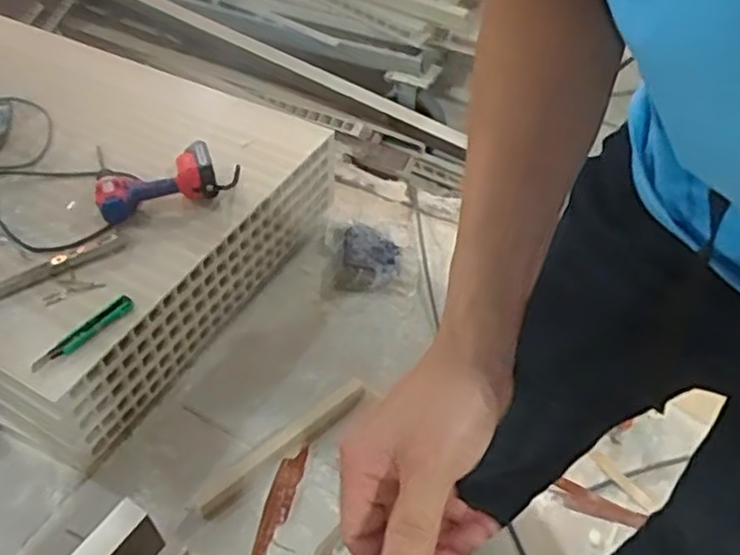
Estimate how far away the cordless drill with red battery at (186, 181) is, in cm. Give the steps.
Edge pixels: (102, 218), (239, 166)
Physical size ~ 28.9 cm
Size in the image = sqrt((239 - 102)**2 + (218 - 166)**2) = 147 px
Focal length ~ 710 px
Distance from the camera = focal length * physical size / size in the image = 710 * 28.9 / 147 = 139.6 cm
